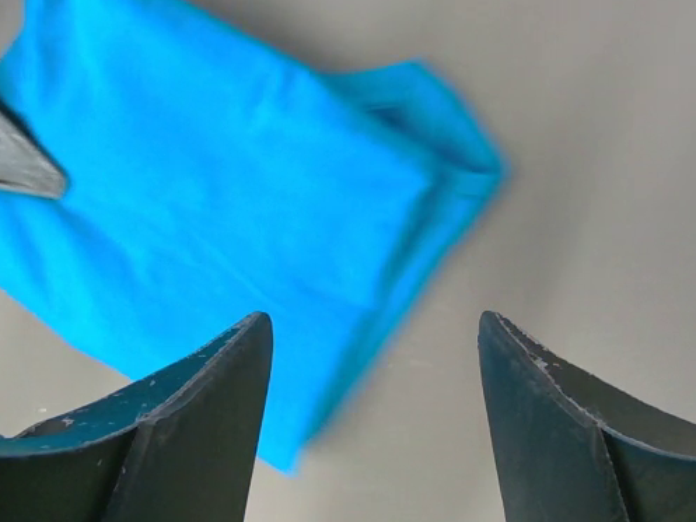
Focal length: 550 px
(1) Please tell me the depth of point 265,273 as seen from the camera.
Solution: 26.8 centimeters
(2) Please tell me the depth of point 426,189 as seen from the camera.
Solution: 24.4 centimeters
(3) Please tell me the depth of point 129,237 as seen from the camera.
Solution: 27.6 centimeters
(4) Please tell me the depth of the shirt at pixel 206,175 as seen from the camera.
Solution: 26.4 centimeters
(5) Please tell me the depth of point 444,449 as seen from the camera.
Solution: 27.8 centimeters
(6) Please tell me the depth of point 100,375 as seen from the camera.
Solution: 35.7 centimeters
